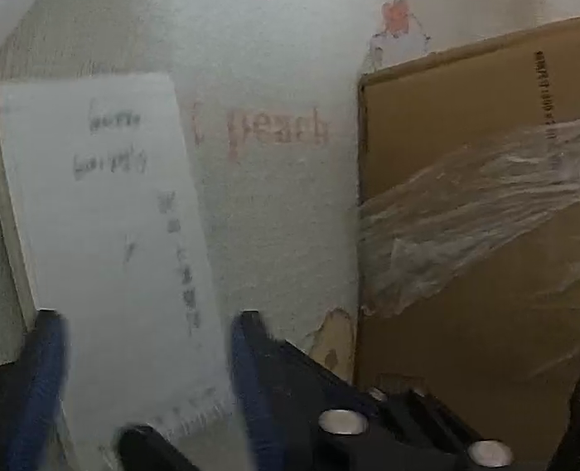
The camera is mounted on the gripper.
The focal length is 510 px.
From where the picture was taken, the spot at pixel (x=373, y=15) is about 35 cm away.
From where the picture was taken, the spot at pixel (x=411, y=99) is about 30 cm away.
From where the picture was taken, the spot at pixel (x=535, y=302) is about 23 cm away.
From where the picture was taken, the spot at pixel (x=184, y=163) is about 20 cm away.
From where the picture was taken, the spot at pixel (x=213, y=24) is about 21 cm away.
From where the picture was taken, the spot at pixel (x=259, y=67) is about 24 cm away.
